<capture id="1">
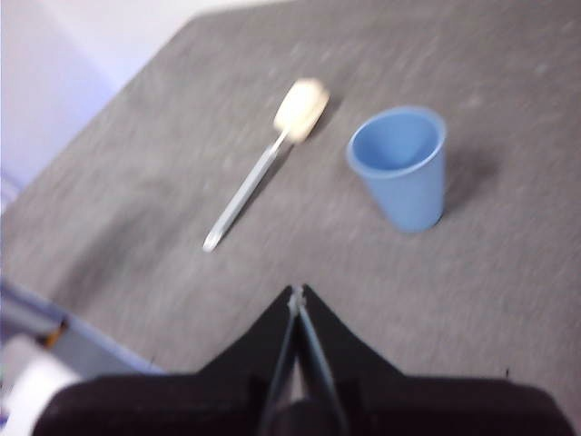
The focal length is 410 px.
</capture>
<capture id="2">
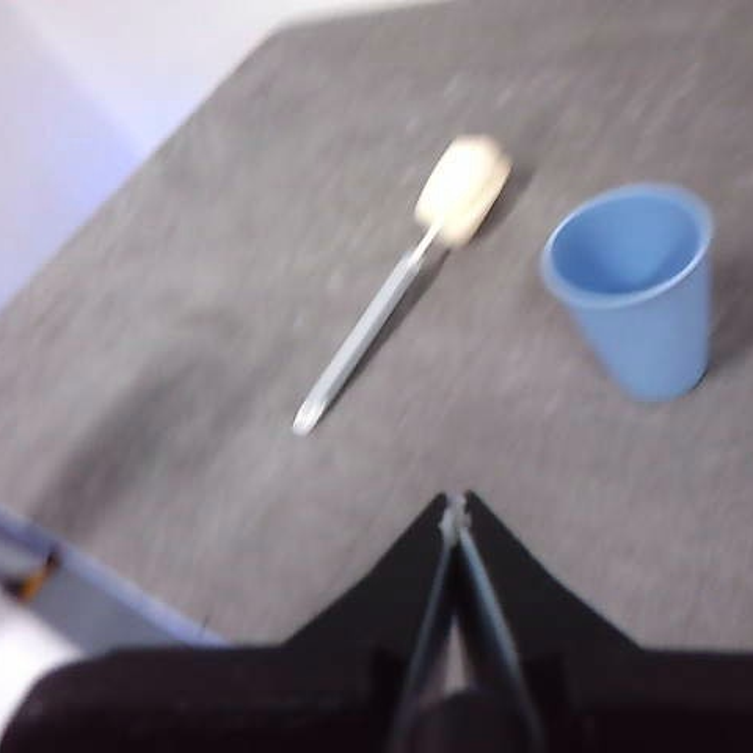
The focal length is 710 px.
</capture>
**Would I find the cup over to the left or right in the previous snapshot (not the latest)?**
Right

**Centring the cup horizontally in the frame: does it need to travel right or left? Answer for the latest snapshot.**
Left

